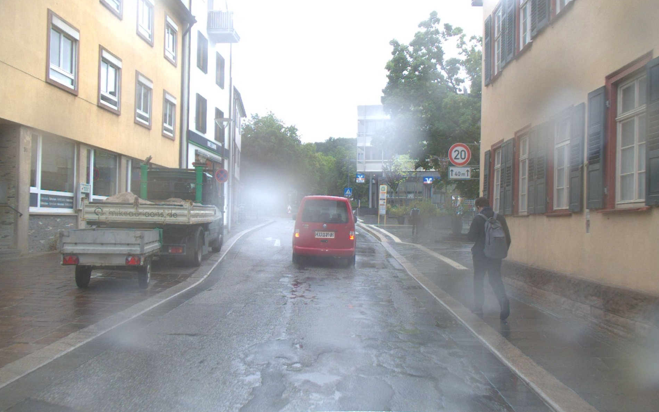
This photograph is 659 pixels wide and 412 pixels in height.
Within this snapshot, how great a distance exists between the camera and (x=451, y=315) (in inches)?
327

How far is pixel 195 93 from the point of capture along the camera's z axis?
1133 inches

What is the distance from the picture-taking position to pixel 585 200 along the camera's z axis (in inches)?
310

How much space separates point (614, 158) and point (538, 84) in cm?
342

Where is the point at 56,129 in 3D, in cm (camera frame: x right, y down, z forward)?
(-774, -209, 1602)

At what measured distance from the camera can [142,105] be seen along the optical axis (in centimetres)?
2248

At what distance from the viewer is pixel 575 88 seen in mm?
8521

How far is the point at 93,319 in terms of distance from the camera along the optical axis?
895cm

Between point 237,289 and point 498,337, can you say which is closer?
point 498,337

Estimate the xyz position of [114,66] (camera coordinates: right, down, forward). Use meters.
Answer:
(-7.53, -4.64, 19.71)

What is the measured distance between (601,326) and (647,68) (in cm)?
310

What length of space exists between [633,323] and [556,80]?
434 cm

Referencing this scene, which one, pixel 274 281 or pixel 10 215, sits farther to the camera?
pixel 10 215

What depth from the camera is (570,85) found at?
8.73 m

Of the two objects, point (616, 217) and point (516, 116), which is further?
point (516, 116)

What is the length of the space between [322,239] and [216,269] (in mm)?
2775

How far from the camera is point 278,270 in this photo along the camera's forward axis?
13707 millimetres

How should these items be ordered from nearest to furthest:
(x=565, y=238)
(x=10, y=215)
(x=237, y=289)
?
(x=565, y=238) < (x=237, y=289) < (x=10, y=215)

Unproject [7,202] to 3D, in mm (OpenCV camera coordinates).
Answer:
(-8275, -88, 14499)

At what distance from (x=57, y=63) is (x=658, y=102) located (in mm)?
15238

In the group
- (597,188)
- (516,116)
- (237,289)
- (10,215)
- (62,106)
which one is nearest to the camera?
(597,188)

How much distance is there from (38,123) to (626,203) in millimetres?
14134

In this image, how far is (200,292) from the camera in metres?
9.87
